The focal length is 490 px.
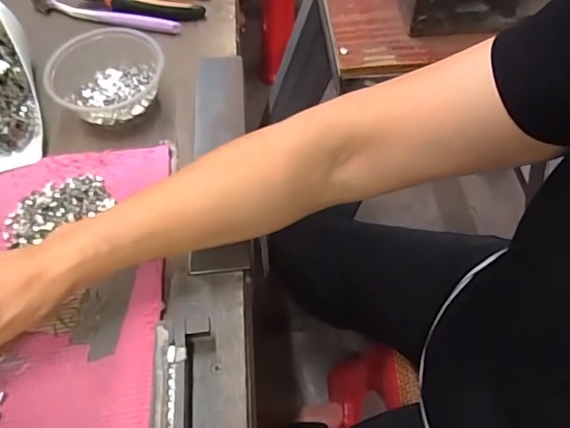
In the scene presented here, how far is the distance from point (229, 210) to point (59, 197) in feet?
0.57

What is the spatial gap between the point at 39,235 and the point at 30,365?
0.10 metres

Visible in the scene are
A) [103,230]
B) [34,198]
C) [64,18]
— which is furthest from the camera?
[64,18]

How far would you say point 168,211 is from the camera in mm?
341

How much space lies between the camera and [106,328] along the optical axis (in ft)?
1.25

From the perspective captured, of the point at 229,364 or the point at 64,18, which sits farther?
the point at 64,18

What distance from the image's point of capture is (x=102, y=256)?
33.7 centimetres

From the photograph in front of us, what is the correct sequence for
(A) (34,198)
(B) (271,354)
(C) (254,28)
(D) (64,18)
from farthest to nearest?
1. (C) (254,28)
2. (B) (271,354)
3. (D) (64,18)
4. (A) (34,198)

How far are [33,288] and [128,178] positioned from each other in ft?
0.48

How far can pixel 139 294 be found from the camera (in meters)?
0.40

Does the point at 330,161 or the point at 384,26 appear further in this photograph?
the point at 384,26

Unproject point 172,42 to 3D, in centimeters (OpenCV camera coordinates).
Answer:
(-12.7, -19.5, 55.0)

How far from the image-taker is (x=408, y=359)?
2.006 feet

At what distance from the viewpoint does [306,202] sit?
0.37 m

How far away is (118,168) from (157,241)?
5.36 inches

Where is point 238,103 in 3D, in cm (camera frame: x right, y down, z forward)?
(-4.9, -11.6, 50.7)

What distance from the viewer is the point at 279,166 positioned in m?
0.34

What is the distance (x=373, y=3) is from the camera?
626 mm

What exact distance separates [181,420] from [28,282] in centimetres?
13.2

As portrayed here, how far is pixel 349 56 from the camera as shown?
57.9 centimetres

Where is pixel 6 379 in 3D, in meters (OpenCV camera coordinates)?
(-0.195, 0.114, 0.365)

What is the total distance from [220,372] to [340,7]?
475 mm

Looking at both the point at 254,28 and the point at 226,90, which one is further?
the point at 254,28
